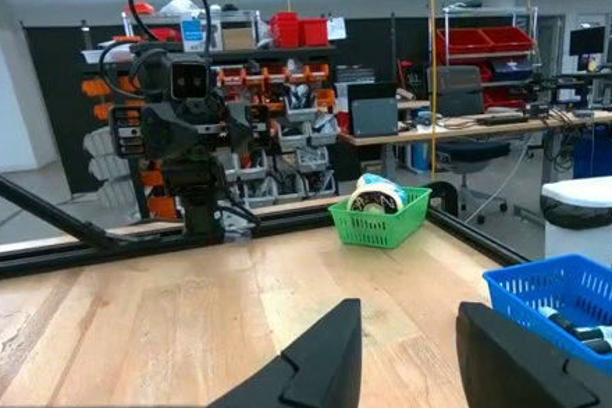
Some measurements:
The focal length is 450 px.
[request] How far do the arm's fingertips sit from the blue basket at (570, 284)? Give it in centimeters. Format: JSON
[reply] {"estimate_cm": 39.5}
